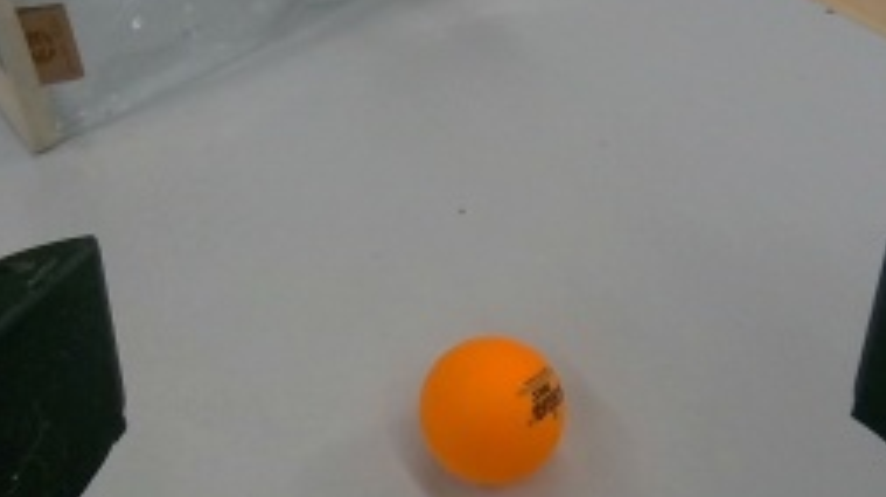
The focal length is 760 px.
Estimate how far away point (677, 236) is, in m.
0.273
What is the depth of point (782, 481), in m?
0.215
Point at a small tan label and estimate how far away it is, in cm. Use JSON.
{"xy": [43, 19], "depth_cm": 29.1}
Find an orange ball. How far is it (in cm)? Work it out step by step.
Position in the image: (492, 414)
Opposite edges: (493, 337), (493, 484)
Apparent span = 484 − 337 = 147 px
Actual span ≈ 3.8 cm
Depth = focal length × actual span ÷ apparent span = 760 × 3.8 ÷ 147 = 19.6 cm
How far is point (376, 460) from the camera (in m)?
0.225
